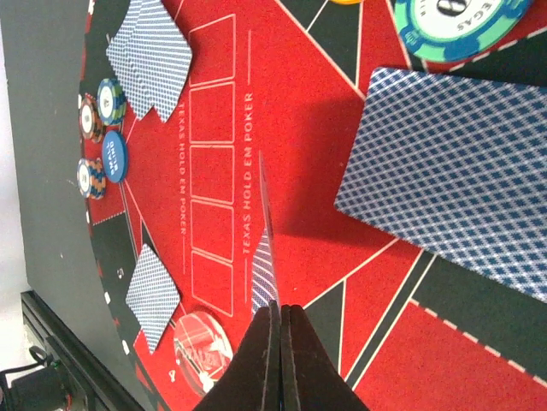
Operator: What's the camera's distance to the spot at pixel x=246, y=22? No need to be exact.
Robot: About 183 mm.
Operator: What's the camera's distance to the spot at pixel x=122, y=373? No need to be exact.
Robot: About 365 mm.
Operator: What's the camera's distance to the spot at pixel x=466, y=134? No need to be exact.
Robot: About 115 mm.
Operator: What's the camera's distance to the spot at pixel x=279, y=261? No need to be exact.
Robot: About 184 mm.
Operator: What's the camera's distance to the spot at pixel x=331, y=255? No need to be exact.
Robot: About 161 mm.
